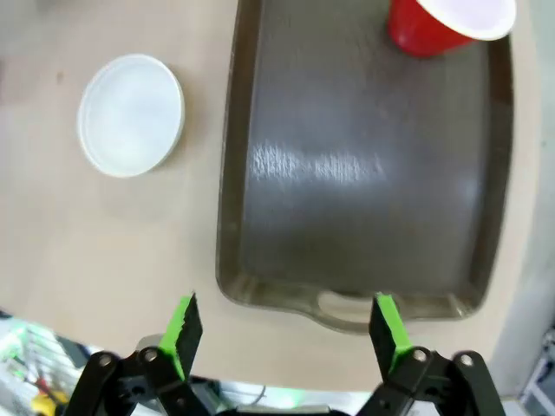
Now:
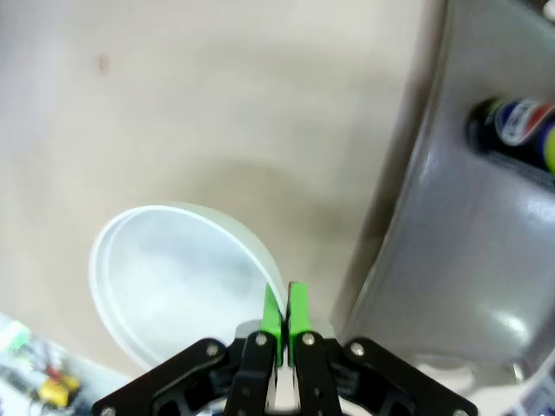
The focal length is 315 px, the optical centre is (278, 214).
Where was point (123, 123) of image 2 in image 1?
[69, 117]
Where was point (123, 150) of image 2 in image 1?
[69, 135]
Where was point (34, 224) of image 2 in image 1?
[14, 207]
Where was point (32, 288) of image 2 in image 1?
[12, 266]
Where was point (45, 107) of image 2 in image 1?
[24, 117]
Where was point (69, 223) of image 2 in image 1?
[37, 198]
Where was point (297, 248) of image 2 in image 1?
[181, 183]
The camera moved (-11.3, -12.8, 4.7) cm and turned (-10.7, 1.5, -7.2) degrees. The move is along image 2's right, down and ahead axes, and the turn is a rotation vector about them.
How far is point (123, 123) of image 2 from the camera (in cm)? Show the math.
Match in image 1: (69, 117)
Lens distortion: too large to triangulate
Estimated depth: about 22.0 cm
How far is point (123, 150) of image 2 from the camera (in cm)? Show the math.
Match in image 1: (69, 135)
Lens distortion: too large to triangulate
Estimated depth: about 22.8 cm
